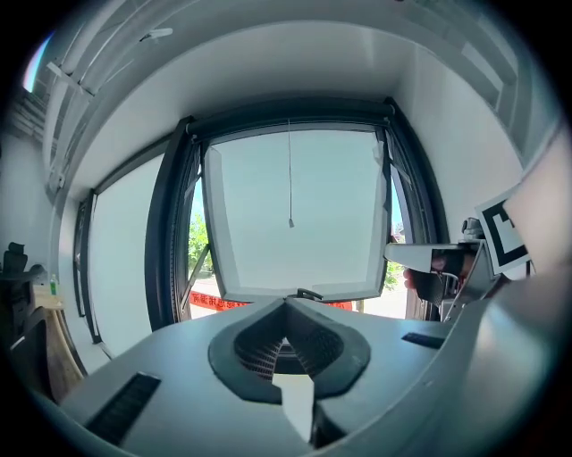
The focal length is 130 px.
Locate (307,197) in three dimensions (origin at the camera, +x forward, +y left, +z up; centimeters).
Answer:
(53.5, -8.2, 12.3)

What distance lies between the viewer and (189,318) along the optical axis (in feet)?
1.33

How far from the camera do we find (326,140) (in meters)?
0.49

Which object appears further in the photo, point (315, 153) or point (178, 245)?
point (315, 153)

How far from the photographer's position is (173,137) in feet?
1.32

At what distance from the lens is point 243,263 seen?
604 mm

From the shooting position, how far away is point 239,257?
60.0cm

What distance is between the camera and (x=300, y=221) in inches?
21.75

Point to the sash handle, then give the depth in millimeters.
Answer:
(309,294), 551 millimeters

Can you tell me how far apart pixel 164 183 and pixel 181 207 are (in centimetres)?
10.9

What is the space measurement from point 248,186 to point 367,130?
572 mm

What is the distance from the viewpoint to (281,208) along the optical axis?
550 millimetres

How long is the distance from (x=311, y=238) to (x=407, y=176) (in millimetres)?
436

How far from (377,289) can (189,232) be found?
88.2cm

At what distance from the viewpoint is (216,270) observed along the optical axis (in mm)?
595

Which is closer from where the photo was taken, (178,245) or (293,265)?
(178,245)

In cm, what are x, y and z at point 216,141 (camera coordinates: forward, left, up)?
(49.9, 30.9, 38.4)

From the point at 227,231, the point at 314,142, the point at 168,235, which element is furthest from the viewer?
the point at 227,231
